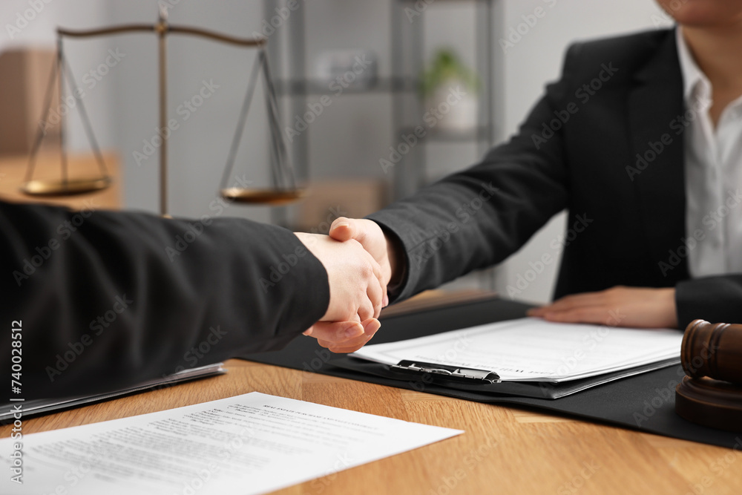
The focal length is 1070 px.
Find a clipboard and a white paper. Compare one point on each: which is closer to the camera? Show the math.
Clipboard: pixel (485, 377), depth ≈ 89.3 cm
White paper: pixel (536, 349), depth ≈ 99.6 cm
Depths: 89.3 < 99.6
Answer: clipboard
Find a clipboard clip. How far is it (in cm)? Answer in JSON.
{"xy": [449, 371], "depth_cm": 90.6}
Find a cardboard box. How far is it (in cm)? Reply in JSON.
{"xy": [339, 202], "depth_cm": 264.8}
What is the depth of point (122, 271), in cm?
72.4
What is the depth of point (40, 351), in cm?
70.5
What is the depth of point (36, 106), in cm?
218.1
